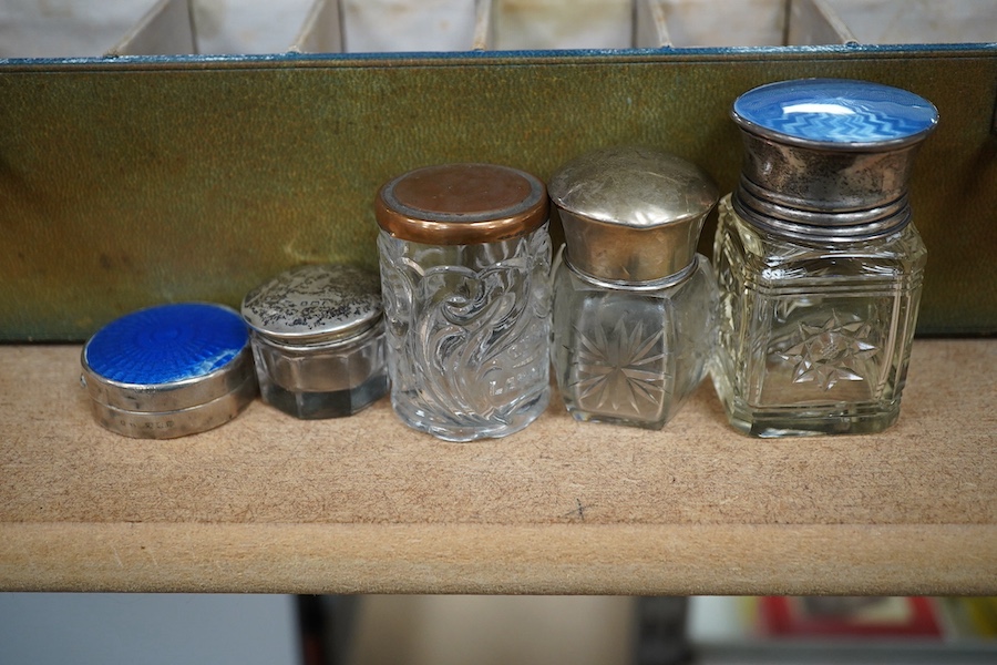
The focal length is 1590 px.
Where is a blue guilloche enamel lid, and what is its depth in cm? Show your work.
Pixel: (835, 112)
Edges: (733, 108), (937, 119)
Size in pixels = √((937 - 733)² + (119 - 108)²) = 204 px
True size ≈ 5.1 cm
Distance from the camera = focal length · true size / size in pixels = 1590 · 5.1 / 204 = 39.7 cm
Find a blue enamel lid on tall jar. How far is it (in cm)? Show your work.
Pixel: (829, 156)
Edges: (742, 167), (933, 130)
Size in pixels = √((933 - 742)² + (167 - 130)²) = 195 px
True size ≈ 4.8 cm
Distance from the camera = focal length · true size / size in pixels = 1590 · 4.8 / 195 = 39.1 cm
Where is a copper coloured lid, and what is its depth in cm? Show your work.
Pixel: (461, 204)
Edges: (374, 208), (545, 200)
Size in pixels = √((545 - 374)² + (208 - 200)²) = 171 px
True size ≈ 4.3 cm
Distance from the camera = focal length · true size / size in pixels = 1590 · 4.3 / 171 = 40.0 cm
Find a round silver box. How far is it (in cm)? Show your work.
Pixel: (170, 371)
Edges: (83, 385), (249, 356)
Size in pixels = √((249 - 83)² + (385 - 356)²) = 169 px
True size ≈ 4.6 cm
Distance from the camera = focal length · true size / size in pixels = 1590 · 4.6 / 169 = 43.3 cm
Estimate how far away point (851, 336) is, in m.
0.42
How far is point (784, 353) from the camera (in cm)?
41.9
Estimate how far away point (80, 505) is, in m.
0.41
